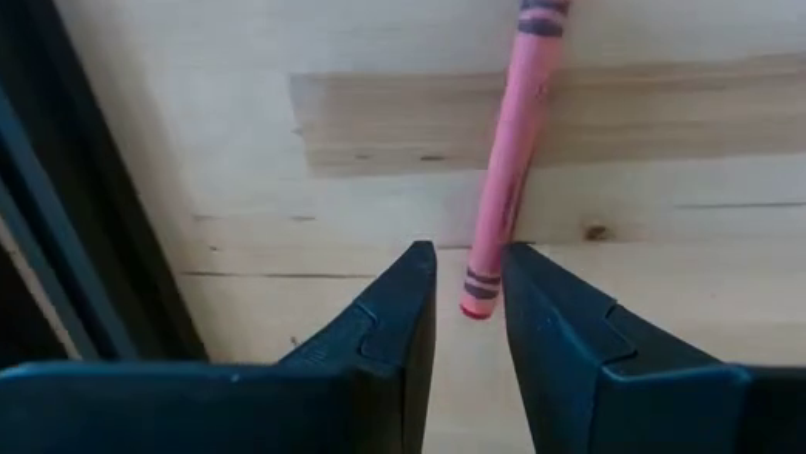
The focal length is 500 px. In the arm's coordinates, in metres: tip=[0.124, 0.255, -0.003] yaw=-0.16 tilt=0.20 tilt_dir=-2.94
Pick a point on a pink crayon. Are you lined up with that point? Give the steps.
Pink crayon: pixel (518, 130)
Going straight down, the gripper lands at: (479, 248)
Offset right in the picture ~ 0.007 m
Offset up in the picture ~ 0.031 m
Picture right, in the arm's axes = (cos(yaw), sin(yaw)) = (cos(-0.16), sin(-0.16)) = (0.987, -0.159)
Picture up, in the arm's axes = (-sin(yaw), cos(yaw)) = (0.159, 0.987)
Move = offset right * picture right + offset up * picture up = 0.007 * (0.987, -0.159) + 0.031 * (0.159, 0.987) = (0.012, 0.029) m
Goal = tip + move = (0.124, 0.255) + (0.012, 0.029) = (0.136, 0.284) m
Distance to move = sqrt(0.012**2 + 0.029**2) = 0.031 m
Lined up (within 0.02 m)? 0.031 >= 0.02, so no
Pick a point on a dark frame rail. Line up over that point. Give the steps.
Dark frame rail: pixel (40, 176)
Going straight down, the gripper lands at: (479, 248)
Offset right in the picture ~ -0.097 m
Offset up in the picture ~ 0.018 m
Picture right, in the arm's axes = (cos(yaw), sin(yaw)) = (cos(-0.16), sin(-0.16)) = (0.987, -0.159)
Picture up, in the arm's axes = (-sin(yaw), cos(yaw)) = (0.159, 0.987)
Move = offset right * picture right + offset up * picture up = -0.097 * (0.987, -0.159) + 0.018 * (0.159, 0.987) = (-0.093, 0.033) m
Goal = tip + move = (0.124, 0.255) + (-0.093, 0.033) = (0.031, 0.288) m
Distance to move = sqrt((-0.093)**2 + 0.033**2) = 0.099 m
Lined up to begin with (within 0.02 m)? 0.099 >= 0.02, so no
